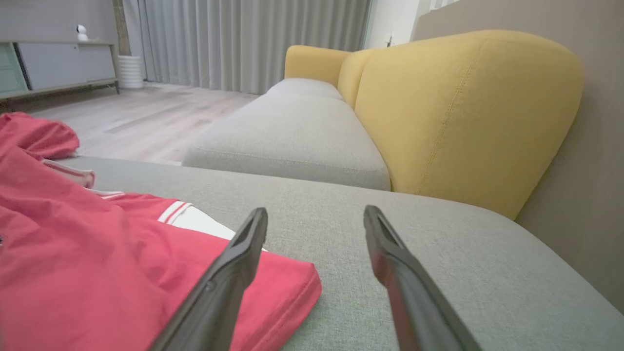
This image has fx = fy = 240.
- Tell me if the spot at 366,42 is nearer to the camera than 2 metres. Yes or no?
- No
- is the spot at 578,245 behind the spot at 208,47 depth-wise
Yes or no?
- No
- Is the spot at 83,323 set back farther from the camera than the spot at 500,108? Yes or no?
- No
- which is deeper the spot at 547,280 or the spot at 107,37
- The spot at 107,37
- Could you tell me how far apart the spot at 83,323 and the spot at 366,42 really are, in m? Round it.
- 3.57 metres
- how far is it the spot at 500,108 to the spot at 107,37
In m, please. Round it.
- 3.82 metres
